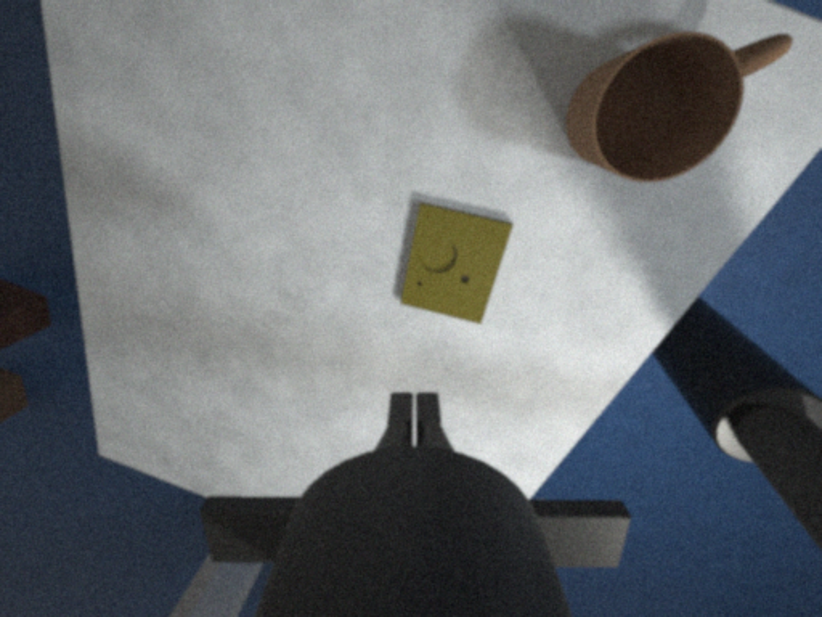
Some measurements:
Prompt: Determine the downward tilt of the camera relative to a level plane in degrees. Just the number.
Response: 61

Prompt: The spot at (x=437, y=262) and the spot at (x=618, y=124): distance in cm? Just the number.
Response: 17.0

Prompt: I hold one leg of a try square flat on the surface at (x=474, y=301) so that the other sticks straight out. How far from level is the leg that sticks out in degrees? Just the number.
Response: 90

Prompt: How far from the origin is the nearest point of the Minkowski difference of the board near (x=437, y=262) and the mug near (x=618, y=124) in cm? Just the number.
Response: 6.8

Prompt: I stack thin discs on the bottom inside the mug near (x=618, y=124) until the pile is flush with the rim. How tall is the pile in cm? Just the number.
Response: 7.5

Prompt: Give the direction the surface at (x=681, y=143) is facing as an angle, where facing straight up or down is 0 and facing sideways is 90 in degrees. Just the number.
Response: 90

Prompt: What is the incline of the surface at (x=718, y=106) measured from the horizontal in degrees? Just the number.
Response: 90

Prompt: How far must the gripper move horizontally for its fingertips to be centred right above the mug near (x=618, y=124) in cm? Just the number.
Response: 16.1

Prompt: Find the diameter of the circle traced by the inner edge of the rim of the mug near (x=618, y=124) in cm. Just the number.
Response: 6.8

